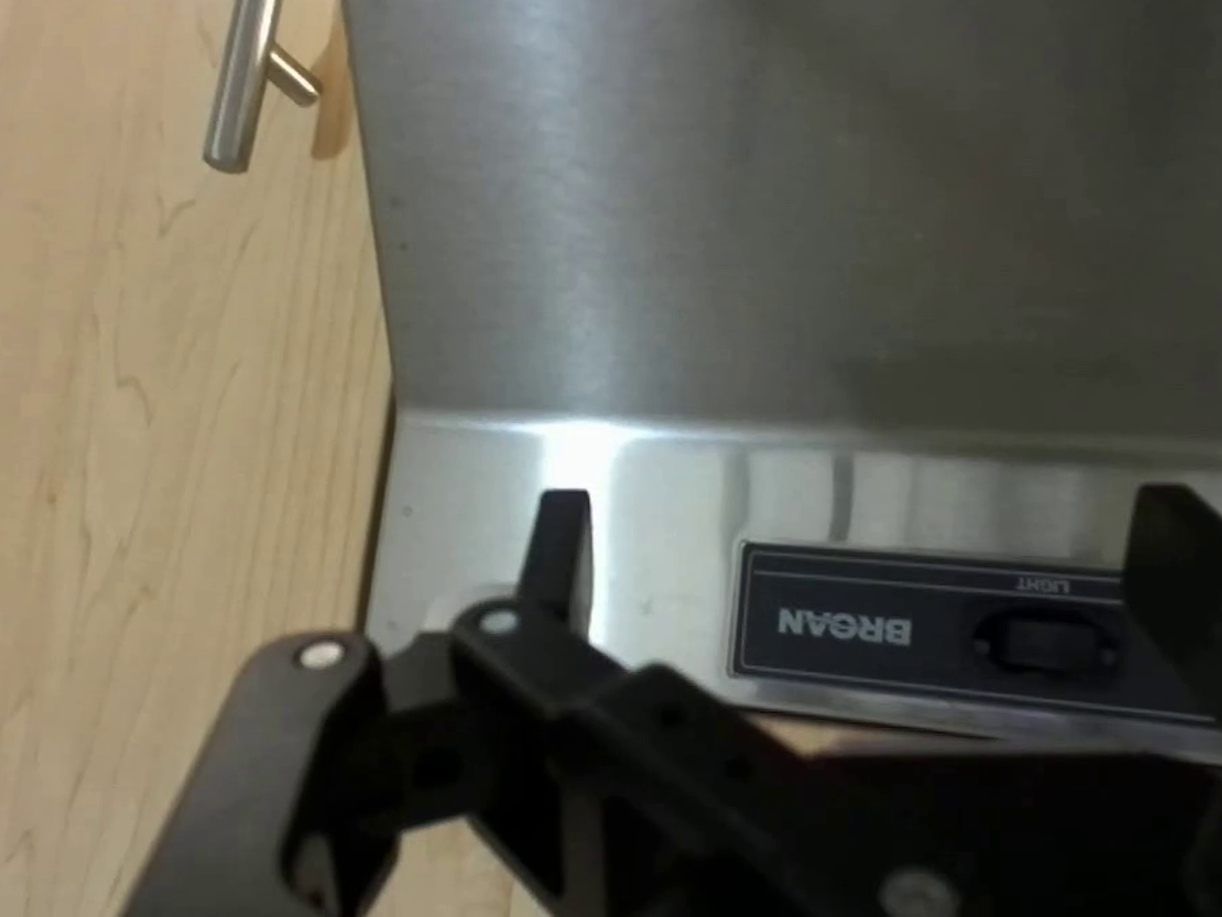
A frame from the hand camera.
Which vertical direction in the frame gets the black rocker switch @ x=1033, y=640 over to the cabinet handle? Up
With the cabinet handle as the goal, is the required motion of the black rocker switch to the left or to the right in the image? Left
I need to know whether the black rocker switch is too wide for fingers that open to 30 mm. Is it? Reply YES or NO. NO
